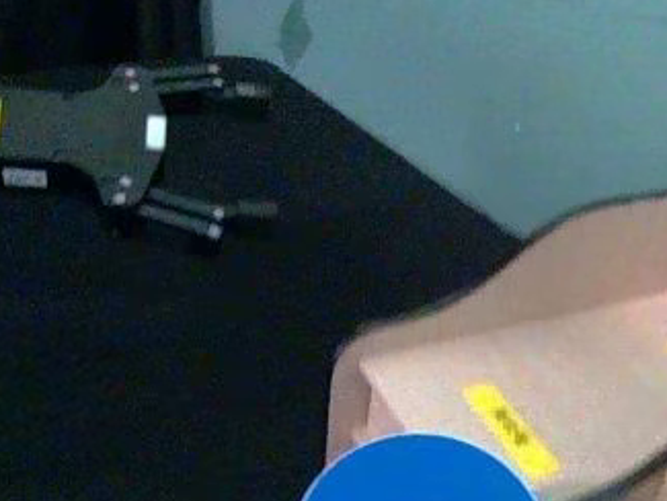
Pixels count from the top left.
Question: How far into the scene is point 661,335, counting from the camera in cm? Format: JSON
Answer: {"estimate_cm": 35.4}

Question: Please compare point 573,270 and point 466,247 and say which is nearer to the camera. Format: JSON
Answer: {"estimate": "point 573,270"}

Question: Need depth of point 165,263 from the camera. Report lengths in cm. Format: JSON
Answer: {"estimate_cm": 54.0}

